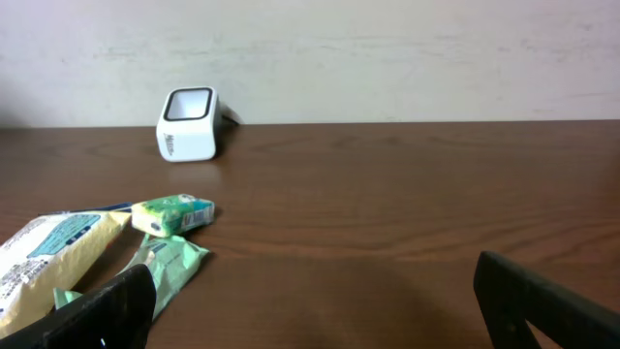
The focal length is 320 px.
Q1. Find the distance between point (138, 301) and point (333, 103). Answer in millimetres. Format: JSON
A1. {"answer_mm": 531}

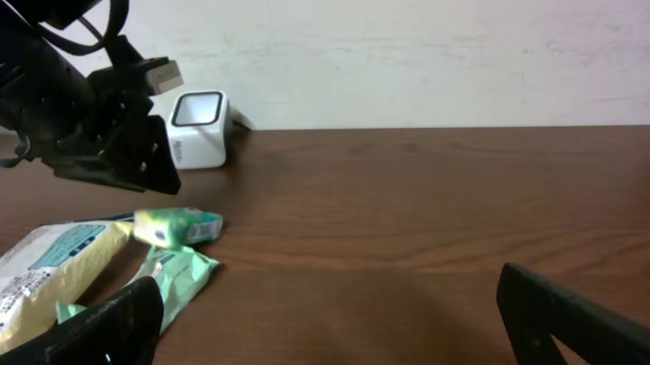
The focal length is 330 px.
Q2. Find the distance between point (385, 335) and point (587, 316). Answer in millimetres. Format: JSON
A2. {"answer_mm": 216}

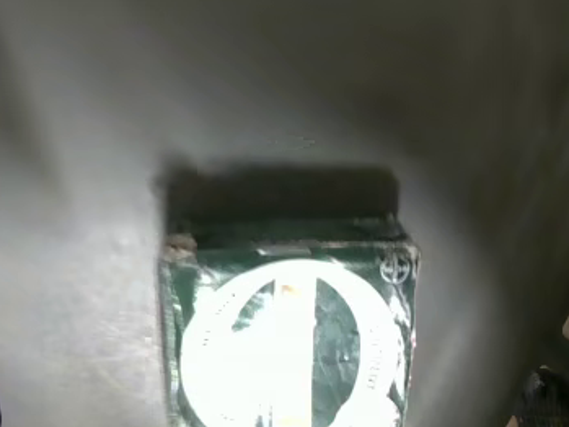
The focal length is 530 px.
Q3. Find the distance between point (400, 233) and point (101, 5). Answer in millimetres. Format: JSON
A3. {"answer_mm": 95}

